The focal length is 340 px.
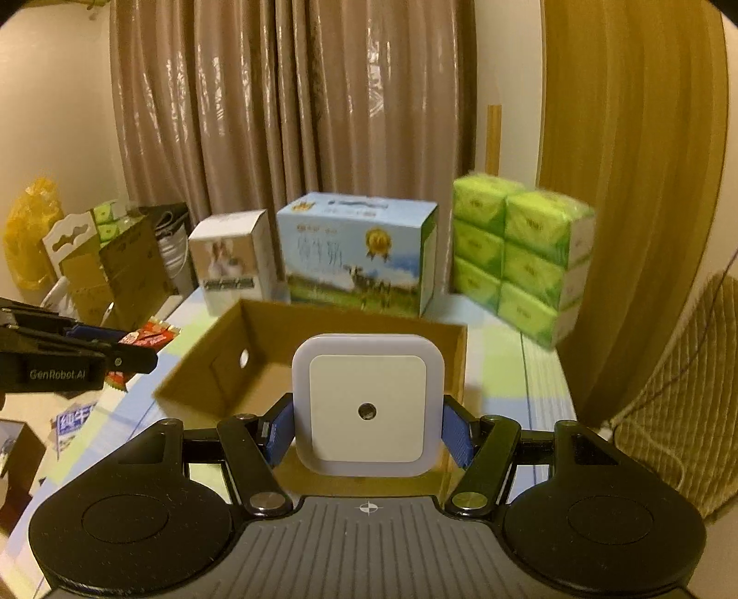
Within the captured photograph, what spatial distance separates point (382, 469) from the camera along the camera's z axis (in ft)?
0.416

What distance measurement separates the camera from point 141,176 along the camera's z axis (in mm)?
1536

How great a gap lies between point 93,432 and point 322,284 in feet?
1.685

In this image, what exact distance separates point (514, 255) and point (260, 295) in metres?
0.479

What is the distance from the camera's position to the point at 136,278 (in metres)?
1.162

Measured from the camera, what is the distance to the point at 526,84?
534mm

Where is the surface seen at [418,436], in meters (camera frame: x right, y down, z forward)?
(0.019, 0.045, 0.127)

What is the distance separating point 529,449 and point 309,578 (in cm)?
6.8

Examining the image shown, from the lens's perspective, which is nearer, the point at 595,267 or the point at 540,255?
the point at 540,255

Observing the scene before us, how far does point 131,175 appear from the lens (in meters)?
1.490

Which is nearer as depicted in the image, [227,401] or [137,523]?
[137,523]

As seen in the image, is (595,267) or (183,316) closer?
(595,267)

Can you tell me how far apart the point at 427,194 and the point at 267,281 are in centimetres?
100.4

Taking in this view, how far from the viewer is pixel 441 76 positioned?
1.098 m

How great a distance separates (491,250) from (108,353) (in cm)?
59.5

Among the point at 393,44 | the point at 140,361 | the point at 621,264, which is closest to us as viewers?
the point at 140,361

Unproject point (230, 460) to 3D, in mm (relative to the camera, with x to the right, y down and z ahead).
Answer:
(-32, 33, 72)

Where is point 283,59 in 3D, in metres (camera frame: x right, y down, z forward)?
(-0.346, -1.067, 1.089)

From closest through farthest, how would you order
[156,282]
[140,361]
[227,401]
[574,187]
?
1. [140,361]
2. [227,401]
3. [574,187]
4. [156,282]

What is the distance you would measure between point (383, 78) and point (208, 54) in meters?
0.820

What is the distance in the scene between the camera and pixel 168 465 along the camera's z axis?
2.45 inches

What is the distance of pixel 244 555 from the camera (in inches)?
1.65

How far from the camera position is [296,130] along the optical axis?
1289 mm
